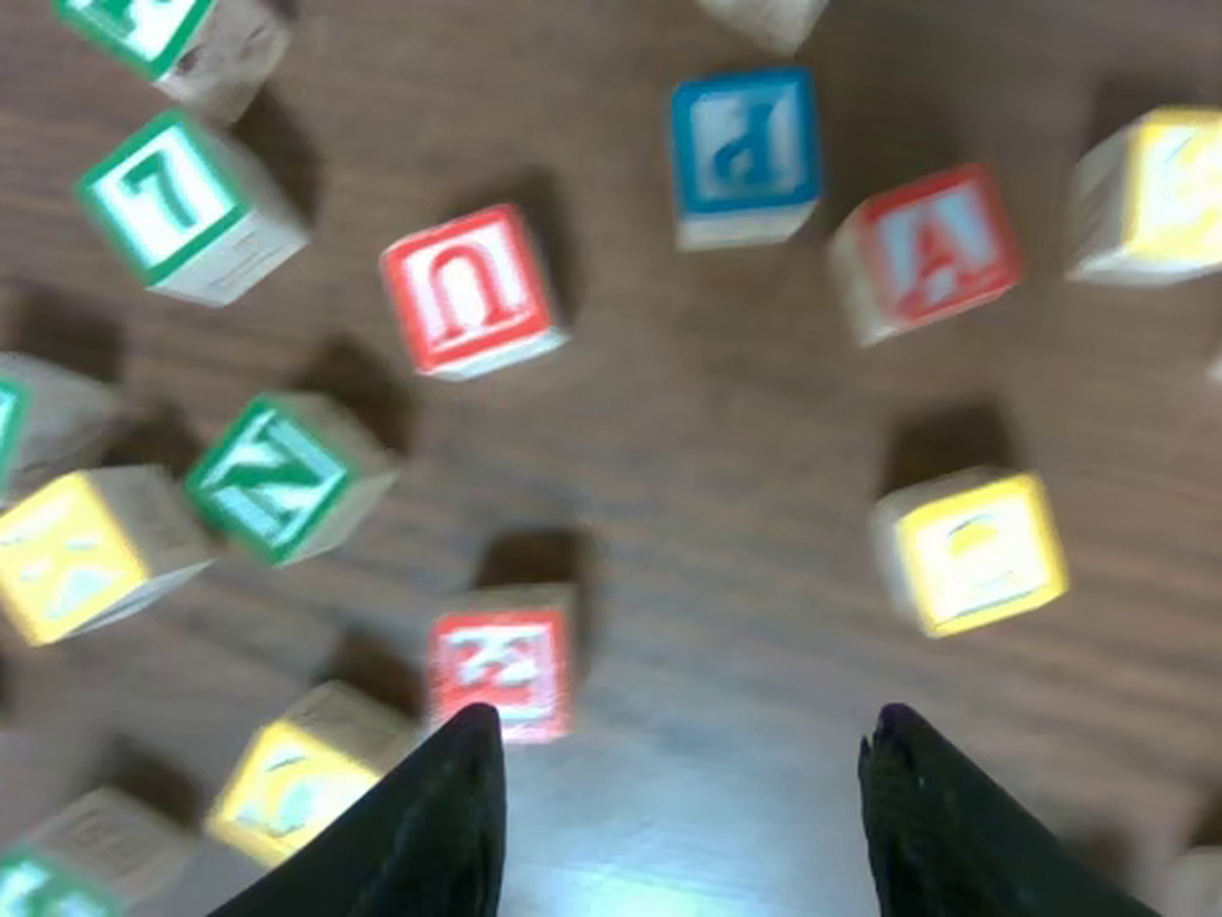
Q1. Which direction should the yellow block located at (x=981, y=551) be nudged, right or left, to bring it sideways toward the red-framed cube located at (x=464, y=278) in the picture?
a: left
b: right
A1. a

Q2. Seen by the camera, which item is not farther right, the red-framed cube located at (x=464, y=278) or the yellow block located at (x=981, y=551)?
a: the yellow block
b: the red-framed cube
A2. b

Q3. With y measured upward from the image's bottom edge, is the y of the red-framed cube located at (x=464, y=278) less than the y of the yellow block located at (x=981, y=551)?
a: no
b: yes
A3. a

